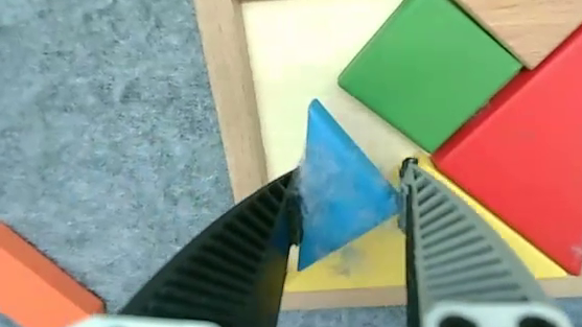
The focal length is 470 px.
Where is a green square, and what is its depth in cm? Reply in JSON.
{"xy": [428, 66], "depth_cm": 12.5}
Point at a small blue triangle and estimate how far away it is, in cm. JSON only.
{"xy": [345, 191], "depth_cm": 11.5}
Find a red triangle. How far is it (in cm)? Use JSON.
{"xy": [543, 145], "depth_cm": 13.4}
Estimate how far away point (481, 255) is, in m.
0.092
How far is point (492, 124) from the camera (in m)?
0.132
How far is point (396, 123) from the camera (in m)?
0.132
